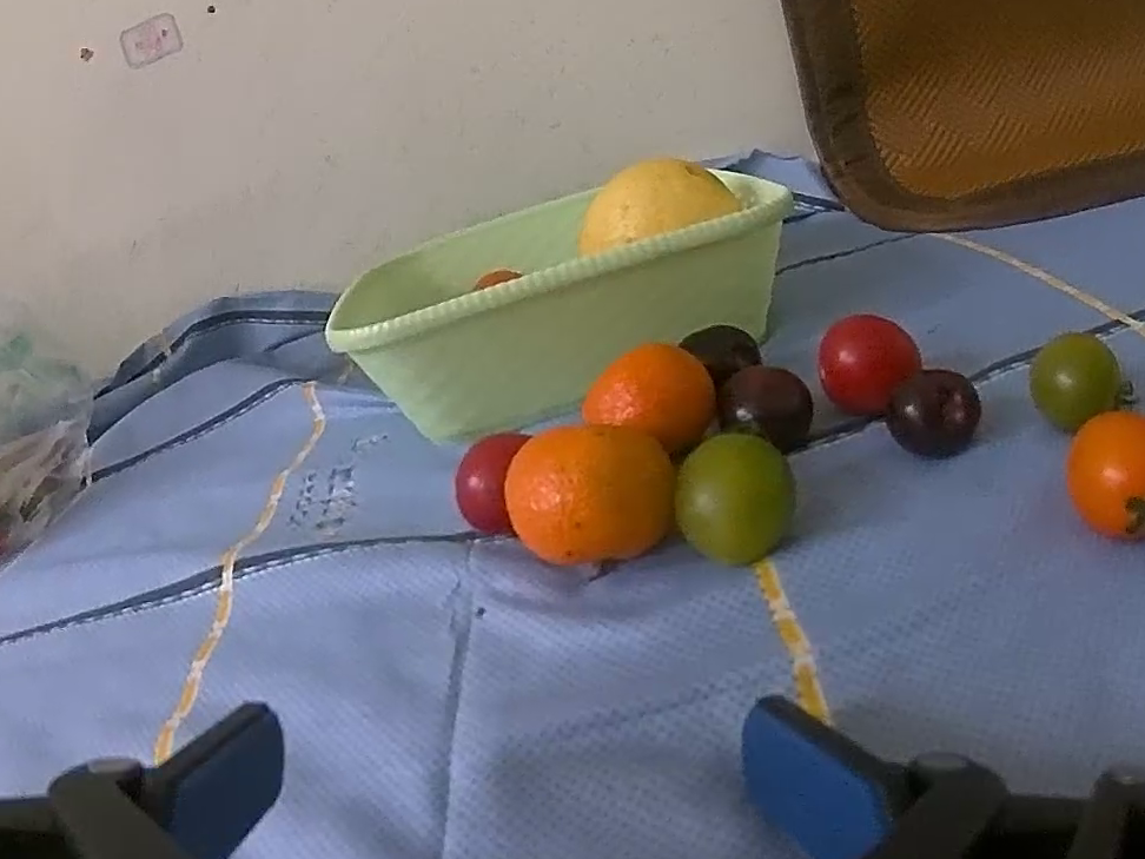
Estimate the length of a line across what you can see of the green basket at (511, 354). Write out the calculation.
Real size: about 15.0 cm
Edges: (365, 373), (780, 225)
Apparent size = sqrt((780 - 365)^2 + (373 - 225)^2) = 441 px
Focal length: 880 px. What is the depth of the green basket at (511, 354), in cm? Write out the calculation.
Depth = focal length * real size / apparent size = 880 * 15.0 / 441 = 29.9 cm
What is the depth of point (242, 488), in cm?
34.0
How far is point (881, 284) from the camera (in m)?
0.33
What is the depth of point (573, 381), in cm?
29.6
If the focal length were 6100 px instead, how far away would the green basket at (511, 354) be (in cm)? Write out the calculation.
Depth = focal length * real size / apparent size = 6100 * 15.0 / 441 = 207.5 cm
